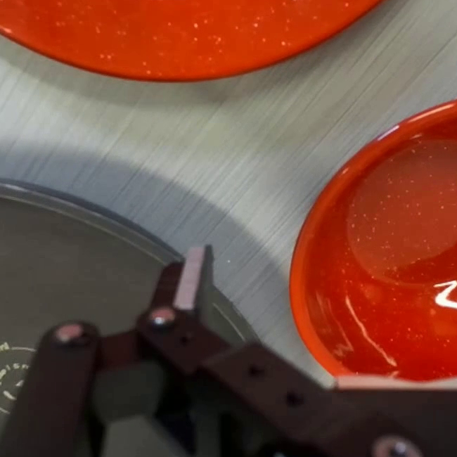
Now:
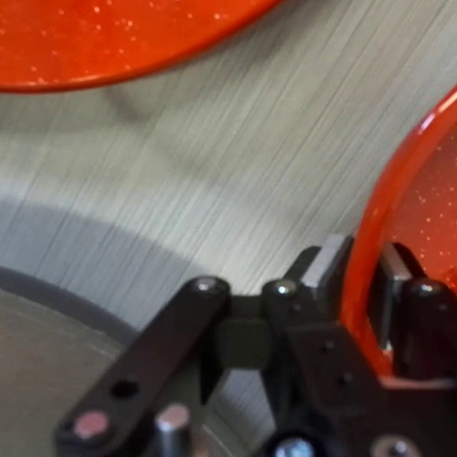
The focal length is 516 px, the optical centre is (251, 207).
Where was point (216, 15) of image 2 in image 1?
[283, 42]
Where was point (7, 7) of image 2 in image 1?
[130, 15]
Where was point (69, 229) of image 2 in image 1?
[139, 179]
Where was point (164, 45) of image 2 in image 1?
[242, 59]
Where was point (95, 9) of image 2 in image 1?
[195, 25]
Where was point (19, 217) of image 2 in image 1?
[102, 166]
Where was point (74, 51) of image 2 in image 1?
[175, 54]
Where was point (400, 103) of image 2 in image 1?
[400, 114]
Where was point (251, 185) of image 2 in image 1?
[281, 162]
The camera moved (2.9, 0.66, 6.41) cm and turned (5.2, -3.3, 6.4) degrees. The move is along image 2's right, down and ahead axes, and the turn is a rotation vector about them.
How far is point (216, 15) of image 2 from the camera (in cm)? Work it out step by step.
Same point in image 1: (283, 42)
Lens distortion: small
Corrected for the turn = (283, 42) rotated by (-5.2, 3.3, -6.4) degrees = (296, 88)
Disparity in x = 296 - 216 = 80 px
Pixels from centre = 296 - 251 = 45 px
Depth = (focal length * move right - pixels from centre * move ahead) / disparity = (516 * 2.9 - 45 * 6.41) / 80 = (1496.4 - 288.45) / 80 = 1207.95 / 80 = 15.1 cm
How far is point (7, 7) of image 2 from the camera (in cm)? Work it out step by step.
Same point in image 1: (130, 15)
Lens distortion: small
Corrected for the turn = (130, 15) rotated by (-5.2, 3.3, -6.4) degrees = (147, 81)
Disparity in x = 147 - 7 = 140 px
Pixels from centre = 147 - 251 = -104 px
Depth = (focal length * move right - pixels from centre * move ahead) / disparity = (516 * 2.9 - (-104) * 6.41) / 140 = (1496.4 - (-666.64)) / 140 = 2163.04 / 140 = 15.5 cm
